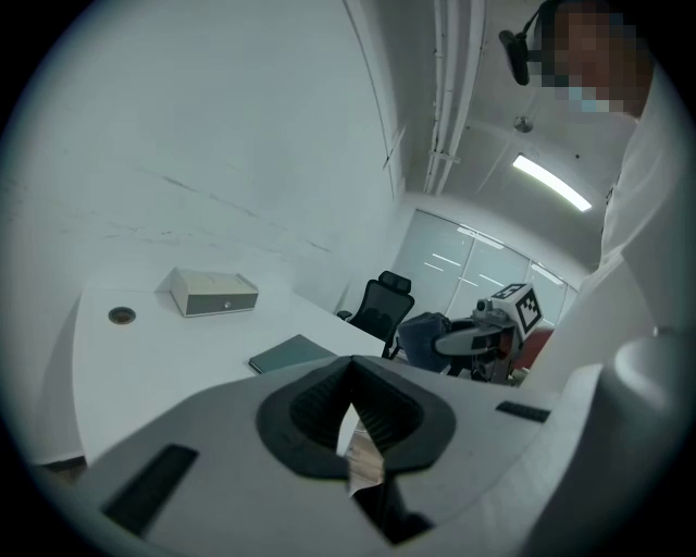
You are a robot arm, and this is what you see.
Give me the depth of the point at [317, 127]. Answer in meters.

Roughly 0.510 meters from the viewpoint.

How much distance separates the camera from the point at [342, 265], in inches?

It's roughly 55.3 inches from the lens.

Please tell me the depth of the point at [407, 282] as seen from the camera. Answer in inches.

Depth: 60.9 inches.

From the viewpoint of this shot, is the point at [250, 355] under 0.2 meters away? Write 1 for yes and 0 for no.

0

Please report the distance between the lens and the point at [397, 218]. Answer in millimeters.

About 2533 millimeters.

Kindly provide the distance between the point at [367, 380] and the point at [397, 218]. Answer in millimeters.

Straight line: 2766 millimeters.

